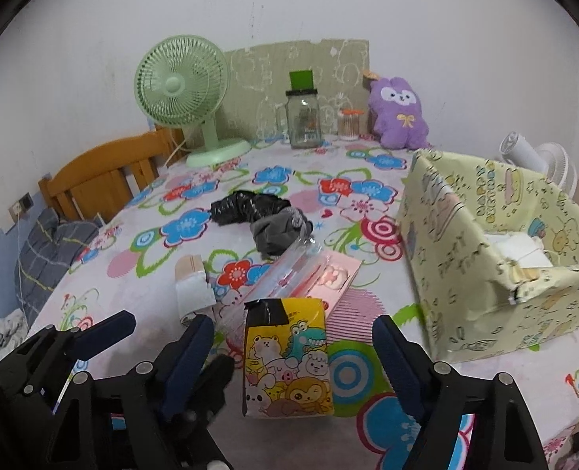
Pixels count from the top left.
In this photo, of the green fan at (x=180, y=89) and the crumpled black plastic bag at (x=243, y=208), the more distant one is the green fan.
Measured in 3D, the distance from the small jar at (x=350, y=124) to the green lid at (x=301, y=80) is 164 millimetres.
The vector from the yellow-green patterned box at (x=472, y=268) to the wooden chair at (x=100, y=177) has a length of 1071 millimetres.
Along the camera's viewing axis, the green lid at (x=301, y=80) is 455 millimetres out.
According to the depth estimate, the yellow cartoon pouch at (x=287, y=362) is 121 millimetres from the camera.
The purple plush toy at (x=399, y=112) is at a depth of 468 millimetres.
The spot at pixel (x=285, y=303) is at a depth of 141 millimetres.
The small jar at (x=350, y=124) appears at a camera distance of 544 millimetres.
